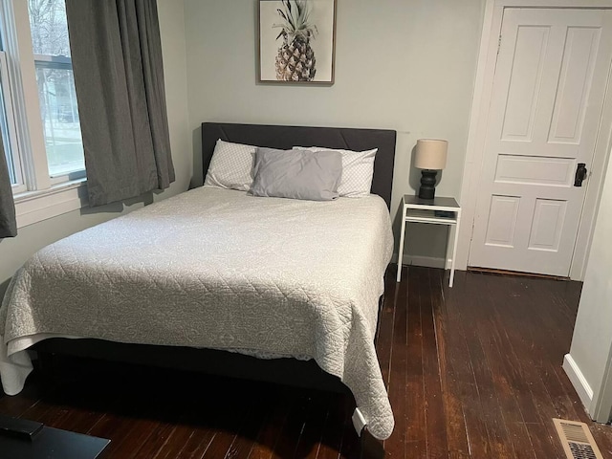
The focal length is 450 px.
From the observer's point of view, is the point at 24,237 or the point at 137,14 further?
the point at 137,14

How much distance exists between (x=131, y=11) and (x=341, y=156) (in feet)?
5.44

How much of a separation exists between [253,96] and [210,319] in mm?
2435

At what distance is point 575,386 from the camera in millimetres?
2195

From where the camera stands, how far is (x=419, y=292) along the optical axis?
3.27 metres

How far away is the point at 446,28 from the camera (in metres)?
3.31

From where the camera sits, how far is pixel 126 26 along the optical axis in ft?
9.14

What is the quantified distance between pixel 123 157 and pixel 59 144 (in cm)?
35

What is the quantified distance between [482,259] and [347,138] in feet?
4.89

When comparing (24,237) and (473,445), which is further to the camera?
(24,237)

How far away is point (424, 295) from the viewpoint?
10.6 ft

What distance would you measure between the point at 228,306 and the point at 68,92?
5.83ft

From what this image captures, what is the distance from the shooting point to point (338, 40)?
137 inches

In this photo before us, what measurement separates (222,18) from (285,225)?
6.85 ft

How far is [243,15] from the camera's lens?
11.7ft

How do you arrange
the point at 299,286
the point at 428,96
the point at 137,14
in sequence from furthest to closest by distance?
the point at 428,96 → the point at 137,14 → the point at 299,286

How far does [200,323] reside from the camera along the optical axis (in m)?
1.78

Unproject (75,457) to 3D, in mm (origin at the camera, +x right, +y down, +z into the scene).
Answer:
(-622, 614, 1223)

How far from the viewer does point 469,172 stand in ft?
11.6

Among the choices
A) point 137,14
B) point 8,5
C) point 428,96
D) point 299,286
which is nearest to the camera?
point 299,286

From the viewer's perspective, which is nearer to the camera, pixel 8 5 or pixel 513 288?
pixel 8 5

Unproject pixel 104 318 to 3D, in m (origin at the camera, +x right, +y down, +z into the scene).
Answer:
(-0.83, 0.37, 1.87)

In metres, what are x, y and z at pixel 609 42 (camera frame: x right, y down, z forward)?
(2.09, -1.29, 3.13)
